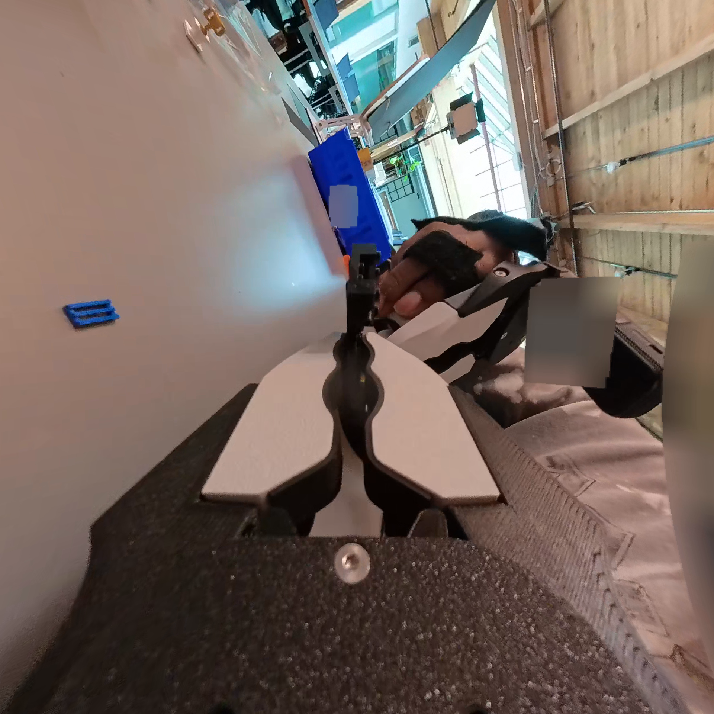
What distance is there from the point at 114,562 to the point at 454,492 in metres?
0.06

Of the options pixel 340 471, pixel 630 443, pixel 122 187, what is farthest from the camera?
pixel 630 443

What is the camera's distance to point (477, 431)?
0.08 meters

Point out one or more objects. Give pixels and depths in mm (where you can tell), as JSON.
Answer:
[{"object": "blue bin", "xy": [347, 193]}, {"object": "table", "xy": [154, 174], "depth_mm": 174}]

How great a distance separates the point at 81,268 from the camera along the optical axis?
0.385 ft

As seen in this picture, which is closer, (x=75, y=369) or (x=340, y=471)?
(x=340, y=471)

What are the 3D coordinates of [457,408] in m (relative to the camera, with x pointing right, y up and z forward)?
(0.029, -0.015, 0.086)

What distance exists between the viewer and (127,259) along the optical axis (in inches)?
5.47

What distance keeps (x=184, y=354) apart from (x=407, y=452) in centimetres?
13.0

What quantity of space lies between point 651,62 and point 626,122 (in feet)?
1.71

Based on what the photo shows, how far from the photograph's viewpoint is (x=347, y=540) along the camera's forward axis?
0.170ft

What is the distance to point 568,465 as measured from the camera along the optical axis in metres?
0.30

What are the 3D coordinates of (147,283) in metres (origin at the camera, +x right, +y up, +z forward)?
(-0.101, 0.036, 0.145)

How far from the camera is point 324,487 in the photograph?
0.234 ft

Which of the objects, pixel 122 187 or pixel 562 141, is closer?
pixel 122 187

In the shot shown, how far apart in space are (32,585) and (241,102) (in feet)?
1.49

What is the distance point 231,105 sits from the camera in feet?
1.05

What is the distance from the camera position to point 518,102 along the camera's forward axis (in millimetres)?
4251
